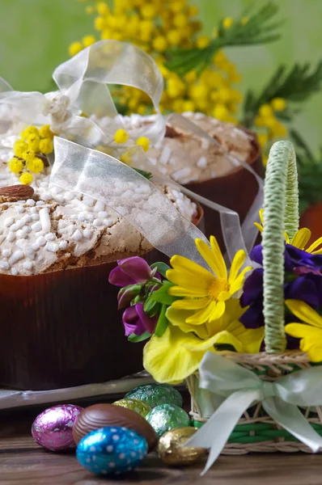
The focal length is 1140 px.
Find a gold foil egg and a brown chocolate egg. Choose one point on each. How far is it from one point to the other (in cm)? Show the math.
Gold foil egg: at (177, 449), depth ≈ 57.0 cm
Brown chocolate egg: at (112, 419), depth ≈ 57.0 cm
Offset across the image ≈ 3.5 cm
Depth offset = 57.0 - 57.0 = 0.0 cm
Distance = sqrt(offset across the image^2 + depth offset^2) = sqrt(3.5^2 + 0.0^2) = 3.5 cm
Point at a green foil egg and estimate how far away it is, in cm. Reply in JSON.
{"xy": [156, 394], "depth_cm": 64.4}
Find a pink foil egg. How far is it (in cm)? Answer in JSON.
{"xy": [56, 427], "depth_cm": 59.8}
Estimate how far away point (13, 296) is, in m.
0.65
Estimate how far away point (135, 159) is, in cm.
73.5
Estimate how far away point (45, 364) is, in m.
0.66
